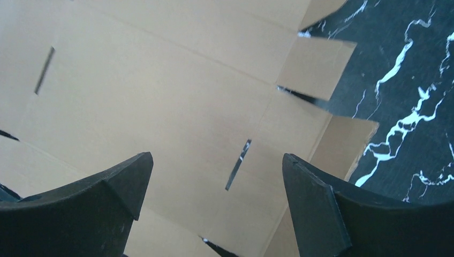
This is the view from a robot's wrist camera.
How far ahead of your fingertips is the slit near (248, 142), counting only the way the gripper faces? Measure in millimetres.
approximately 67 mm

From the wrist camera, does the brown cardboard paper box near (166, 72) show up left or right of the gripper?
left

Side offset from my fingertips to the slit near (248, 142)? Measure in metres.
0.031 m to the right

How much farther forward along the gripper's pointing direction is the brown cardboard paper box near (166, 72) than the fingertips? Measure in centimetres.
approximately 13.3 cm

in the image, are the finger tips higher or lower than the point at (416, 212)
higher

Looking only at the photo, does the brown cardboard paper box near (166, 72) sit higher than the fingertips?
yes

